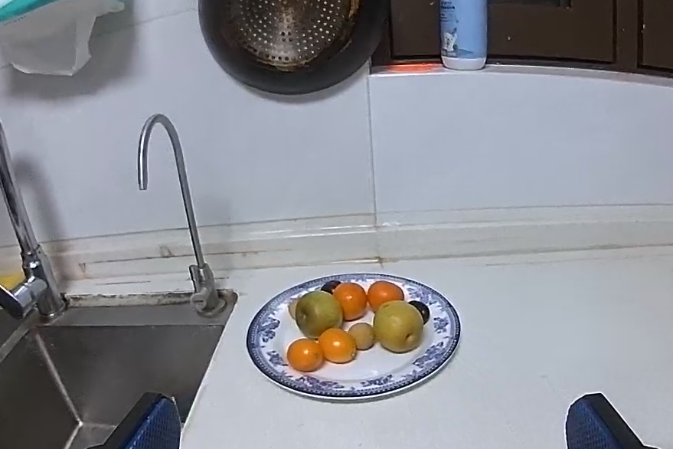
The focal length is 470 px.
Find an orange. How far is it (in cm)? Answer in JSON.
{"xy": [338, 345], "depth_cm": 43.8}
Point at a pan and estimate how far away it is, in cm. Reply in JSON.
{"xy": [308, 24], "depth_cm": 47.4}
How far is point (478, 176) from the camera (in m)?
0.604
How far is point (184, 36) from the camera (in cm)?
51.1
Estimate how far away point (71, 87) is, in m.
0.528
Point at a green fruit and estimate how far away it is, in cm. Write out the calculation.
Pixel: (397, 322)
Opposite edges: (391, 350), (404, 301)
Apparent size = sqrt((404 - 391)**2 + (350 - 301)**2) = 51 px
True size ~ 4.9 cm
Distance = focal length * true size / apparent size = 470 * 4.9 / 51 = 45.2 cm
